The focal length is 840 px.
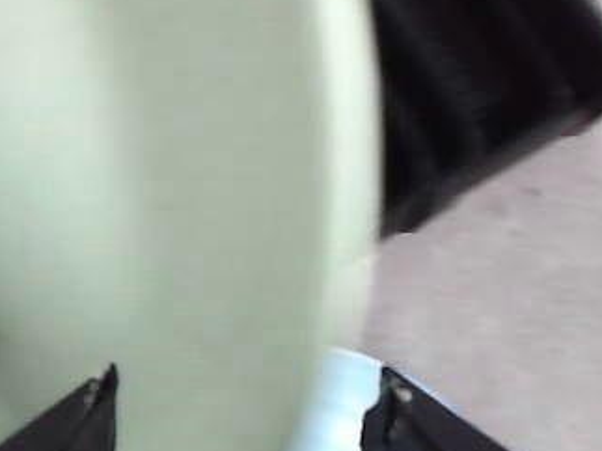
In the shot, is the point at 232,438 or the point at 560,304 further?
the point at 560,304

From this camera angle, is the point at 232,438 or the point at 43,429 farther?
the point at 232,438

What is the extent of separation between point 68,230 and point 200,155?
48 millimetres

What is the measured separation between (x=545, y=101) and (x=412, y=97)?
0.183ft

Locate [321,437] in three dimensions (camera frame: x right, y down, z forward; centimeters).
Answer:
(0.7, 7.1, 28.6)

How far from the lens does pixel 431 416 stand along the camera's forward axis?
0.113m

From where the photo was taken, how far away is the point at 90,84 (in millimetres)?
155

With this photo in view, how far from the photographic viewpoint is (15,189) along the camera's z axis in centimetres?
17.5

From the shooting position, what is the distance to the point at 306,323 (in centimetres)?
11.5

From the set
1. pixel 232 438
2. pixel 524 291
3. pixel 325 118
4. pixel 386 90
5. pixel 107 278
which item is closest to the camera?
pixel 325 118

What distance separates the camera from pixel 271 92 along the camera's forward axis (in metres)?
0.114

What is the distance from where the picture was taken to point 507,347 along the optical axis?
1.120 ft

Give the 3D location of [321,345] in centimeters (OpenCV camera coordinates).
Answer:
(0.3, 1.6, 11.4)

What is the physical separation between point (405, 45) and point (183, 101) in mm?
152

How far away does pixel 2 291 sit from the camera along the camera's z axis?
18.5 centimetres

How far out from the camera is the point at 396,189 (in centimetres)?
26.1

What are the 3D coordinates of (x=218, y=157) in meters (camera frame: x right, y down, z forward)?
(-0.013, -0.010, 0.129)

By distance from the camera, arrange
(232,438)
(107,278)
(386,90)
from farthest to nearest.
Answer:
(386,90) > (107,278) > (232,438)

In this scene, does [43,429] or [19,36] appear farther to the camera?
[19,36]

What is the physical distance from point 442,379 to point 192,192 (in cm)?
20.7

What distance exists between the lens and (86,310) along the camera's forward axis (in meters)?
0.168

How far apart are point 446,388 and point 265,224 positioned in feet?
0.715

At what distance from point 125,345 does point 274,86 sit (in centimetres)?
6.9
